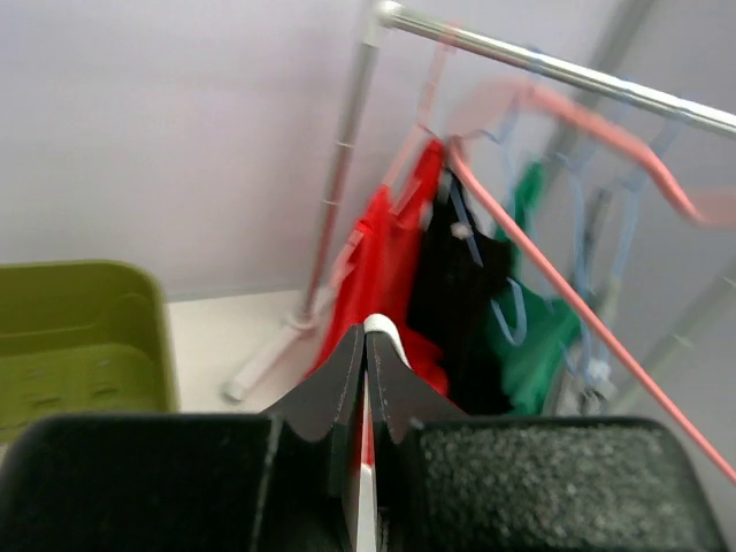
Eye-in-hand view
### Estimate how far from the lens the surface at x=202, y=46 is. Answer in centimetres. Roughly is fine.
54

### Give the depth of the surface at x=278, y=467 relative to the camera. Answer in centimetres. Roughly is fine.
3

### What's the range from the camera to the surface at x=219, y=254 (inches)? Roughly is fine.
30

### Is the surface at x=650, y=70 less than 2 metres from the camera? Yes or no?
Yes

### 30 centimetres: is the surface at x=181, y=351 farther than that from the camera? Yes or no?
Yes

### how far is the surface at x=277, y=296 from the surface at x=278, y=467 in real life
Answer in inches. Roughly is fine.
31

